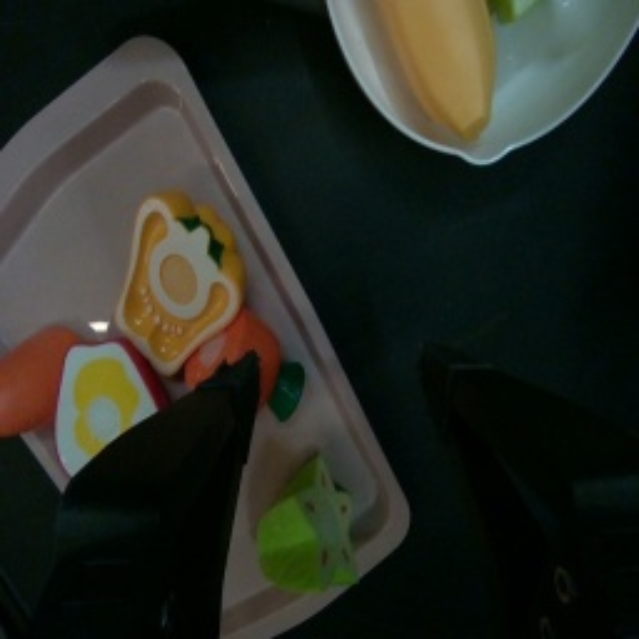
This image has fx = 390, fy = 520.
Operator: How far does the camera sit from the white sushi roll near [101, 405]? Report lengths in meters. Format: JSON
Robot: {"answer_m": 0.171}
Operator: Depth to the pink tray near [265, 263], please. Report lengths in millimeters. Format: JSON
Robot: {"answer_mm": 177}
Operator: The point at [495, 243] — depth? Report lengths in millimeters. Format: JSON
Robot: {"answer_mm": 179}
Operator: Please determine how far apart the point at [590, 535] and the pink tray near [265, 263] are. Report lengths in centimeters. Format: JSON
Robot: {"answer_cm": 13.8}
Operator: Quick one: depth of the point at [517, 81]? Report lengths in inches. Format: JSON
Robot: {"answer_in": 6.1}
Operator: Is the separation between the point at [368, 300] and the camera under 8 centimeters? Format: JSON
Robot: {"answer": false}
